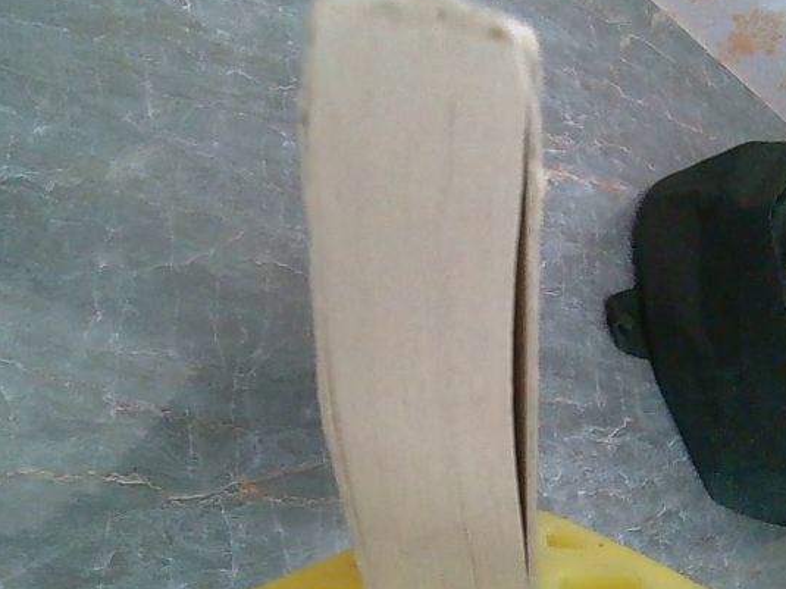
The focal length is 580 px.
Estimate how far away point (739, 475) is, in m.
0.356
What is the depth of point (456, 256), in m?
0.046
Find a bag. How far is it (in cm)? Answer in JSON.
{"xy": [779, 310], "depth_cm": 31.2}
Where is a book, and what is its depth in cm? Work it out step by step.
Position in the image: (423, 165)
Opposite edges: (315, 337), (536, 337)
Span in the image = 536 − 315 = 221 px
Actual span ≈ 1.8 cm
Distance = focal length × actual span ÷ span in the image = 580 × 1.8 ÷ 221 = 4.7 cm
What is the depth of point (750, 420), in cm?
33.4
